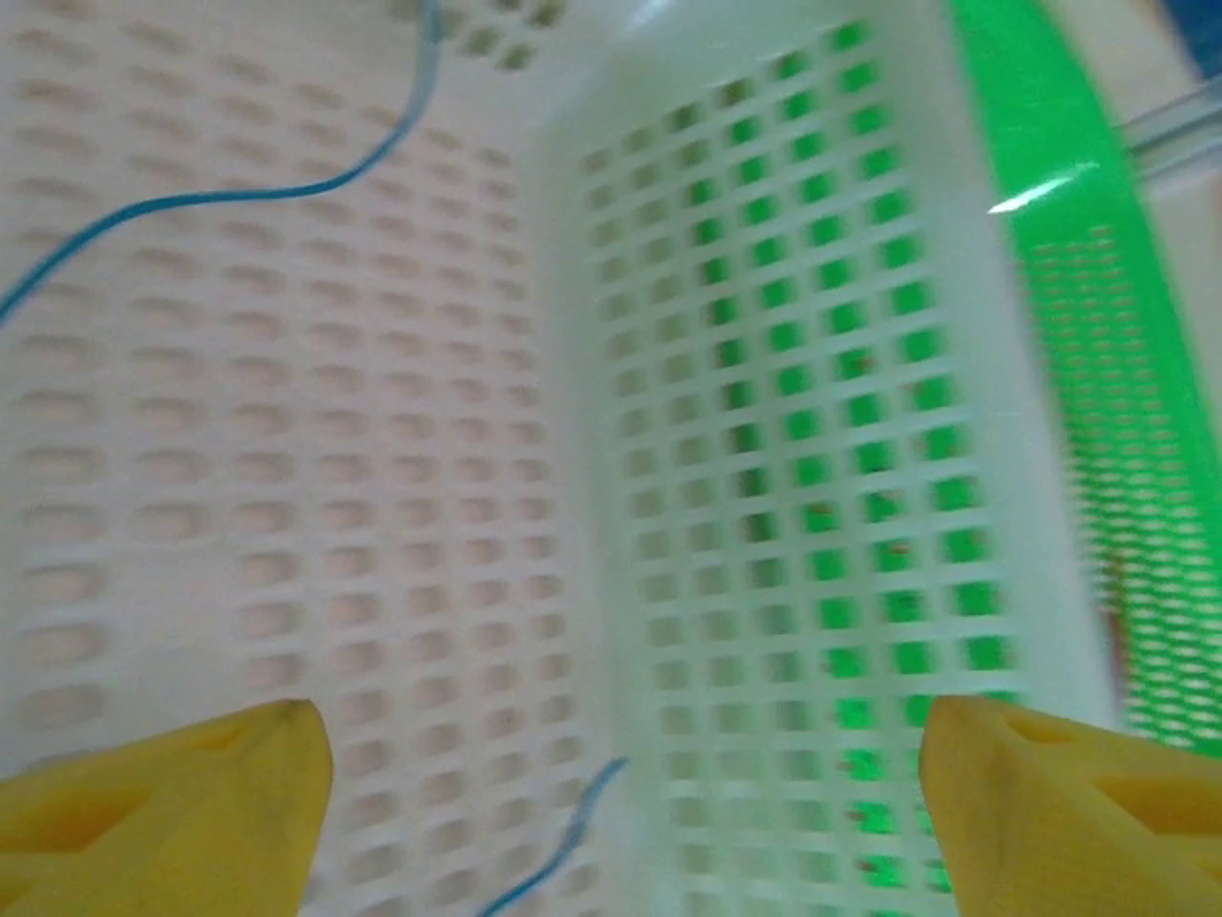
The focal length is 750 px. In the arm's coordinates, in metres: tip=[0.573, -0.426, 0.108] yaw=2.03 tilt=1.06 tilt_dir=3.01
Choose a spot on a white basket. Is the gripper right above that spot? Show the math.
White basket: pixel (516, 449)
Going straight down, the gripper lands at: (360, 739)
Offset right in the picture ≈ 0.030 m
Offset up in the picture ≈ 0.065 m
Picture right, in the arm's axes = (cos(yaw), sin(yaw)) = (cos(2.03), sin(2.03)) = (-0.443, 0.896)
Picture up, in the arm's axes = (-sin(yaw), cos(yaw)) = (-0.896, -0.443)
Move = offset right · picture right + offset up · picture up = 0.030 · (-0.443, 0.896) + 0.065 · (-0.896, -0.443) = (-0.072, -0.002) m
Target = tip + move = (0.573, -0.426) + (-0.072, -0.002) = (0.501, -0.428) m
Distance to move = √((-0.072)² + (-0.002)²) = 0.072 m
Lined up (within 0.02 m)? 0.072 ≥ 0.02, so no
